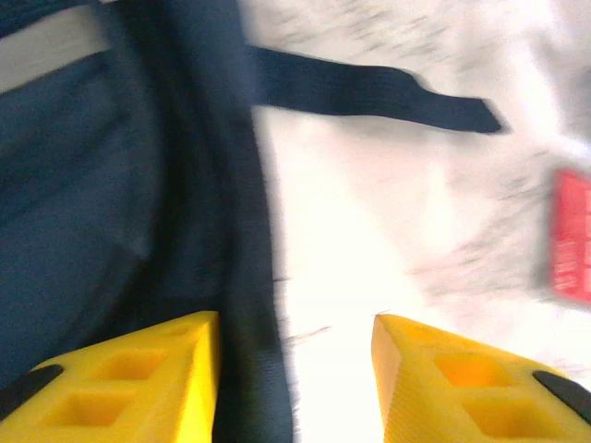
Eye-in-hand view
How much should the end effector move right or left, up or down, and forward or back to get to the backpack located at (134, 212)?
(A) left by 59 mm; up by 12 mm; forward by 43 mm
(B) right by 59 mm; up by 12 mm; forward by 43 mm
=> A
